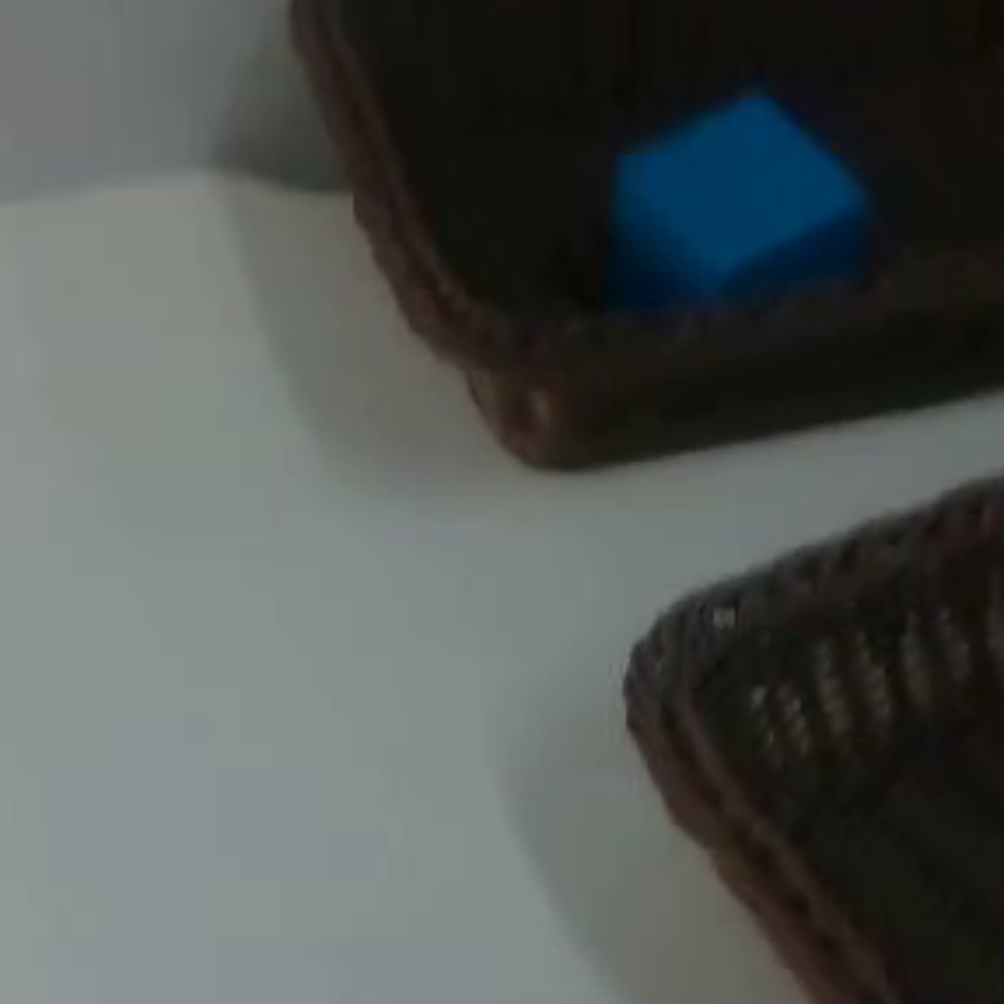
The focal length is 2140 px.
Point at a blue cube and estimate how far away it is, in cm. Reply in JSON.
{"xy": [732, 211], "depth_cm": 57.5}
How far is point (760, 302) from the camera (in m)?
0.550
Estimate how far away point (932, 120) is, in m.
0.674
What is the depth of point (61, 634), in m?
0.580
